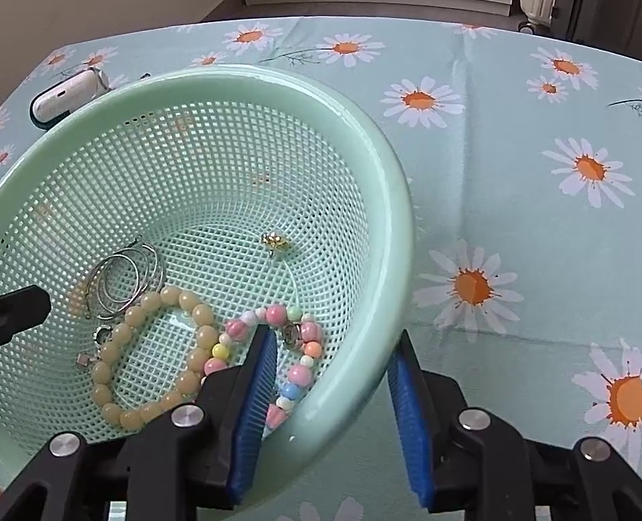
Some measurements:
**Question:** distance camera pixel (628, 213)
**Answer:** About 20.5 centimeters from the camera.

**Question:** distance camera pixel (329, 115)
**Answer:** About 16.3 centimeters from the camera.

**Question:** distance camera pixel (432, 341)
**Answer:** About 18.3 centimeters from the camera.

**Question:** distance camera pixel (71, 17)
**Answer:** About 68.9 centimeters from the camera.

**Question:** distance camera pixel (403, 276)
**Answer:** About 11.6 centimeters from the camera.

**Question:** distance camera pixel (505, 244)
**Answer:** About 20.6 centimeters from the camera.

